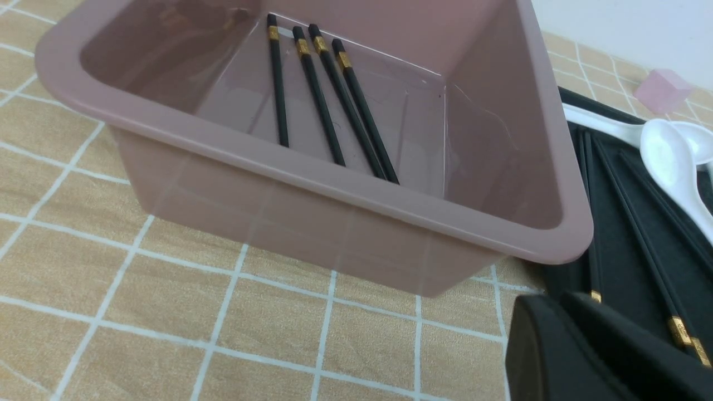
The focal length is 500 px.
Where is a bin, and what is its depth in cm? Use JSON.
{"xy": [334, 186], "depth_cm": 18.3}
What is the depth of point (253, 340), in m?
0.226
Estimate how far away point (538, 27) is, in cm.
34.9
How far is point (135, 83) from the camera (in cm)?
23.6
